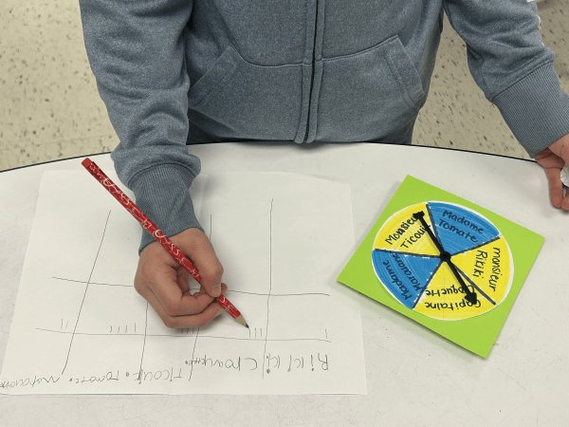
How long does the red pencil at pixel (x=156, y=233) measure from end to end (millimeters)? Tell me briefly.
Approximately 184 mm.

I'm wondering whether the green cardstock square is less wide than 57 mm. Reply YES or NO.
NO

I need the width of the red pencil at pixel (x=156, y=233). In millimeters, please. Answer in a sentence.
It measures about 6 mm.

